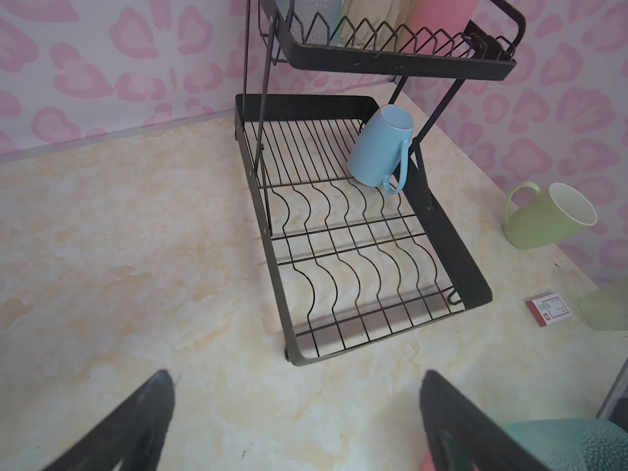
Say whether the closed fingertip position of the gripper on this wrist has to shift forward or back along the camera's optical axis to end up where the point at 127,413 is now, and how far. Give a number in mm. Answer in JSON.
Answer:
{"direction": "back", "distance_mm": 26}

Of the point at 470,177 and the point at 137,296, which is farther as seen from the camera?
the point at 470,177

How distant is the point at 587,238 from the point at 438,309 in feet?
1.427

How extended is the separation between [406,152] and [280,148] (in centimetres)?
21.6

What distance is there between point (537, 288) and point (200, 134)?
2.163 ft

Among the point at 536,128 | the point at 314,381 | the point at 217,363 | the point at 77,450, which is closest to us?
the point at 77,450

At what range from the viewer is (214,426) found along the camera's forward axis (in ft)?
0.903

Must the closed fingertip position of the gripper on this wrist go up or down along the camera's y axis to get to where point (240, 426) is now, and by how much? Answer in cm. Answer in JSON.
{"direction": "down", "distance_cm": 14.5}

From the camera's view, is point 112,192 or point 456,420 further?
point 112,192

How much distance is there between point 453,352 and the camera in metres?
0.395

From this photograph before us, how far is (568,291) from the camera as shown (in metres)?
0.517

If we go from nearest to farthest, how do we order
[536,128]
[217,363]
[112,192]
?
[217,363] → [112,192] → [536,128]

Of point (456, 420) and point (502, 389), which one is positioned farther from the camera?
point (502, 389)

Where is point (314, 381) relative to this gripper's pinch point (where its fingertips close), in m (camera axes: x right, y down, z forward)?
(0.007, 0.117, 0.230)

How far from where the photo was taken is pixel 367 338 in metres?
0.355

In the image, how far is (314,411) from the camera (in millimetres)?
309

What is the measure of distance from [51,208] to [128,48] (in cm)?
24.3

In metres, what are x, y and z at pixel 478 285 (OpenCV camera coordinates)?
(0.231, 0.067, 0.390)

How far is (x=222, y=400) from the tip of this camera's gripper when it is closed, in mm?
249

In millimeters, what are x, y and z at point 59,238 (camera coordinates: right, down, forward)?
(-333, 3, 319)

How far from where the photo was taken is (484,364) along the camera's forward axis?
39.9 centimetres

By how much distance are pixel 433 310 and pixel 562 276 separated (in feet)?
1.069

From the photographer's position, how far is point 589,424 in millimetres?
279

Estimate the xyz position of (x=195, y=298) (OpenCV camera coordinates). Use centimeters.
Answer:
(-15.5, 7.6, 33.2)

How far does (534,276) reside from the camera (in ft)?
1.687

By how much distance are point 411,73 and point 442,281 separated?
11.49 inches

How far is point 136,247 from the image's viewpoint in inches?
13.43
